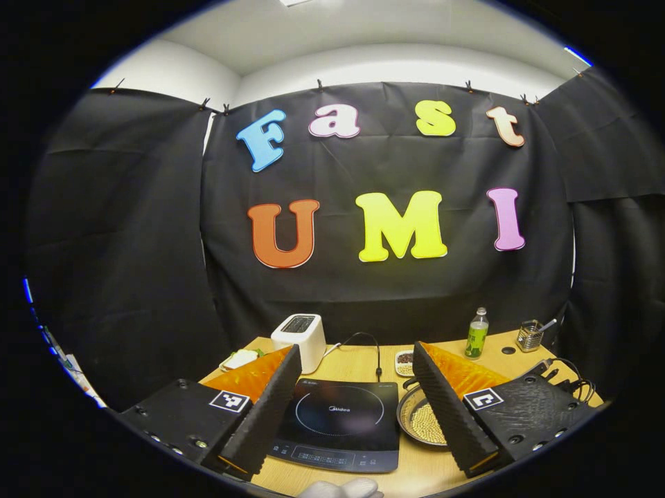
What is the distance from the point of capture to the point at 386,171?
2.510ft

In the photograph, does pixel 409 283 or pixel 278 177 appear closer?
pixel 409 283

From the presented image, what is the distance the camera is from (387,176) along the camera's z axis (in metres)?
0.765

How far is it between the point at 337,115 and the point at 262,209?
0.555 meters

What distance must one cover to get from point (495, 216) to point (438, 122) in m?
0.512

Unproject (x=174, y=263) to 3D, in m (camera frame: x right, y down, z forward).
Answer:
(-0.641, 0.062, 0.722)

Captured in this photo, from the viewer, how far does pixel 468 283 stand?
717mm

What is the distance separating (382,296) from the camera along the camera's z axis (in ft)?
2.577

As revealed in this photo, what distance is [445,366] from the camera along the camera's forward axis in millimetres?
98

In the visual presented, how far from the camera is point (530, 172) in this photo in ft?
2.017

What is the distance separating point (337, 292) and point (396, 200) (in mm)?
445

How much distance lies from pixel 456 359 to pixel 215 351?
104.7cm

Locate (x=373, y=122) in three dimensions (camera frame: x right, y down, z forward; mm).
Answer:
(150, -590, 760)

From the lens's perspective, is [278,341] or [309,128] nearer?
[278,341]

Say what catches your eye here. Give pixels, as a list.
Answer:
- pot [421, 422]
- cooktop [339, 422]

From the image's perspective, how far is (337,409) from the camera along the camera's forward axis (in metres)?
0.363

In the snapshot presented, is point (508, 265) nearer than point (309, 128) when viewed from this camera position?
Yes

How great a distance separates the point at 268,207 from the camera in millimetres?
855
